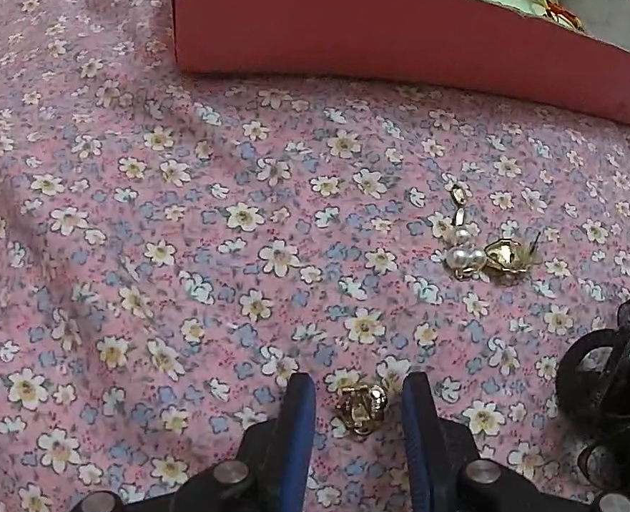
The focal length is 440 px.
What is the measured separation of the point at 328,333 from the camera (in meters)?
0.127

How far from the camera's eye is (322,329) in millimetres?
127

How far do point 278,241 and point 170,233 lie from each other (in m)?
0.035

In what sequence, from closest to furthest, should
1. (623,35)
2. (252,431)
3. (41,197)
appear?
(252,431)
(41,197)
(623,35)

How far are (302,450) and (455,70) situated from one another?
16.0 cm

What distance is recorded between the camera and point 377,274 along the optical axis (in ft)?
0.449

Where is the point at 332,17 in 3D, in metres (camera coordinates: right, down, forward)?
(0.005, -0.087, 0.144)

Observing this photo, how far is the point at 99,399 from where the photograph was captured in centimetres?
10.5

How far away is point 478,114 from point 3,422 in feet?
0.696

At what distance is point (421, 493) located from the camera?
0.075 metres

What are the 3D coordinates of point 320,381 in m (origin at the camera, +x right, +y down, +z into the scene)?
(0.001, 0.035, 0.120)

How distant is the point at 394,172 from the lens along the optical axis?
6.16 inches

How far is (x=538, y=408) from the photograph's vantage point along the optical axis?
12.1cm

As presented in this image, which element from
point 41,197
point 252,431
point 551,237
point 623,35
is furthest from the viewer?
point 623,35

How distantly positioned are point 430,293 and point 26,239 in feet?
0.439

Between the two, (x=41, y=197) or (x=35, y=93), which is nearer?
(x=41, y=197)

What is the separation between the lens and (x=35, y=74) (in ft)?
0.519

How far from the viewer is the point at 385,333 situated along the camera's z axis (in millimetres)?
128

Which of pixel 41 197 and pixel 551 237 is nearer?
pixel 41 197

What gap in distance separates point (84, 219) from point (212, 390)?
0.069 metres

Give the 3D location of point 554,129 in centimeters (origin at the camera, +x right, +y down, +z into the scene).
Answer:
(11.3, -6.3, 18.2)

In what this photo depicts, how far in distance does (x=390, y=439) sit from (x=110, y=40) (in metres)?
0.201
